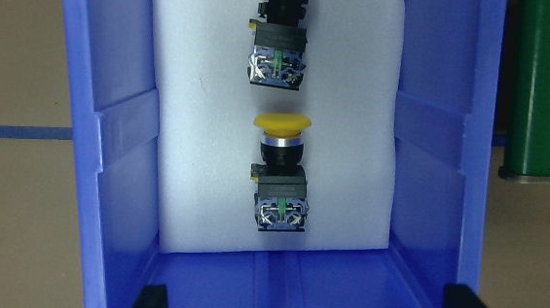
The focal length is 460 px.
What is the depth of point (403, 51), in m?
0.310
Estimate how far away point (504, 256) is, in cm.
38.1
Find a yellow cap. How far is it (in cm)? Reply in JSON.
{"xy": [278, 124], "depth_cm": 29.6}
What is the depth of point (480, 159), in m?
0.225
